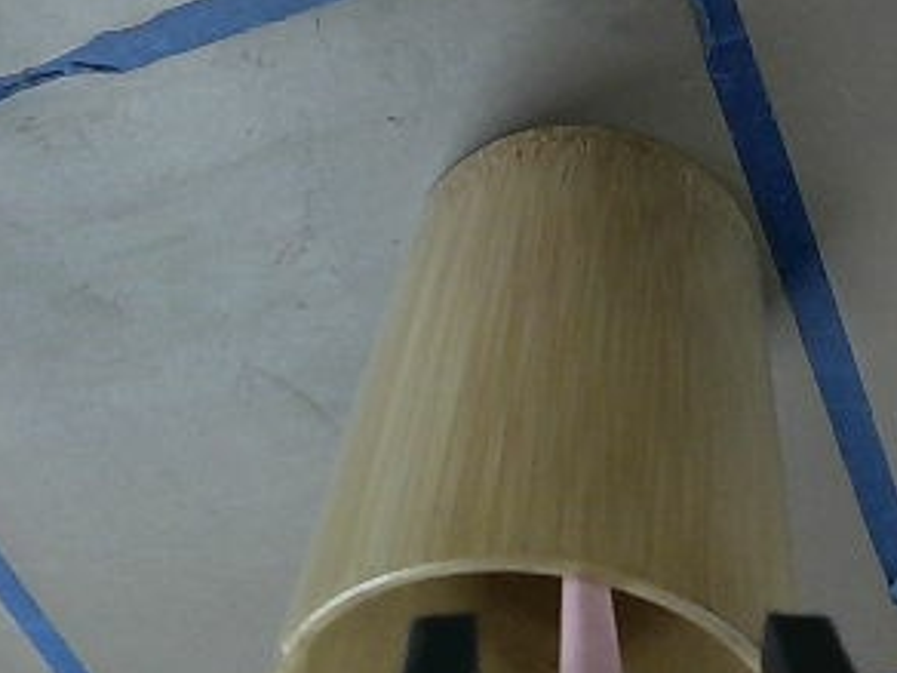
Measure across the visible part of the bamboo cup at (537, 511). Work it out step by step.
True span ~ 7.5 cm
Endpoints: (332, 490), (784, 538)
Span in the image = sqrt((784 - 332)**2 + (538 - 490)**2) = 455 px
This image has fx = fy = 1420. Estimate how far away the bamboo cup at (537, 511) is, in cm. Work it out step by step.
Distance = focal length * true span / span in the image = 1420 * 7.5 / 455 = 23.4 cm
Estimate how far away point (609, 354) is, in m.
0.242
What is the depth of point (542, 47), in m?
0.299
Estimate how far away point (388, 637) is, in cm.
25.8
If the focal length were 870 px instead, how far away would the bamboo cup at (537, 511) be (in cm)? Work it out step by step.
Distance = focal length * true span / span in the image = 870 * 7.5 / 455 = 14.3 cm
